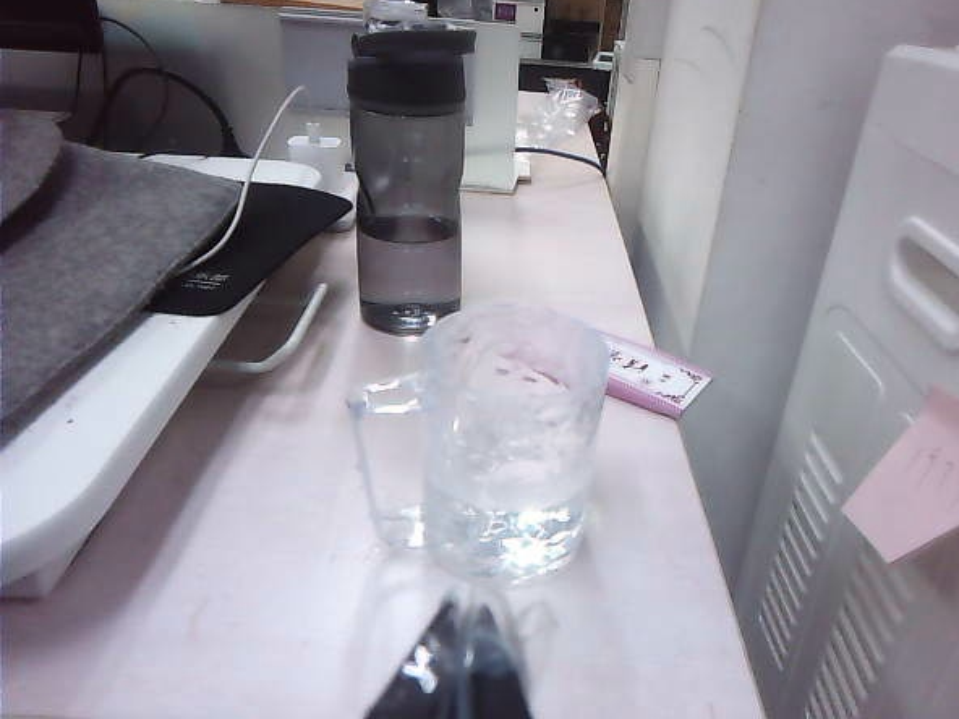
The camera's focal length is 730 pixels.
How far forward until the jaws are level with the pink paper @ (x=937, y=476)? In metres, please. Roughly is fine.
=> Approximately 0.19 metres.
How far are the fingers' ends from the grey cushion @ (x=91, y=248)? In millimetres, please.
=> Approximately 396 millimetres.
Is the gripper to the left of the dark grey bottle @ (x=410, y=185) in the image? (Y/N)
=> N.
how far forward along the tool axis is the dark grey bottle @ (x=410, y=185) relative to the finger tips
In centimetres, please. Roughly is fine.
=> Approximately 38 centimetres.
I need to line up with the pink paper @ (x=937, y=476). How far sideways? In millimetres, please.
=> 183 millimetres to the right.
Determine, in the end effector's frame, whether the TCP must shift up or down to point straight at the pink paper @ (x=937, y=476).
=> Down.
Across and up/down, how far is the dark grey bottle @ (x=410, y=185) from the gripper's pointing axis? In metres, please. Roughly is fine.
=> 0.07 metres to the left; 0.06 metres down.
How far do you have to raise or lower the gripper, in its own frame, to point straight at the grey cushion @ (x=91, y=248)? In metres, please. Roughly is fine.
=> 0.08 metres down.
